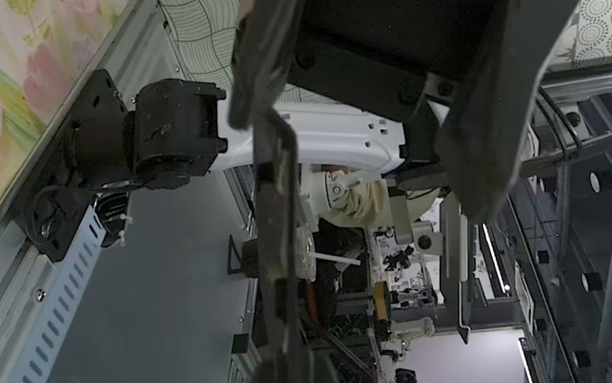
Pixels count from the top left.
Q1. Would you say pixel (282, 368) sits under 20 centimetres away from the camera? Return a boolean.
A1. true

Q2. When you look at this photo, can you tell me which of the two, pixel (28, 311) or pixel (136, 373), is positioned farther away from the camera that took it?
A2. pixel (136, 373)

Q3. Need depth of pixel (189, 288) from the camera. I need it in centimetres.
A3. 74.4

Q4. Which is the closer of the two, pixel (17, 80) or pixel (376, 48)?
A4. pixel (376, 48)

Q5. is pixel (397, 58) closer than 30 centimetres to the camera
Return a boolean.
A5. true

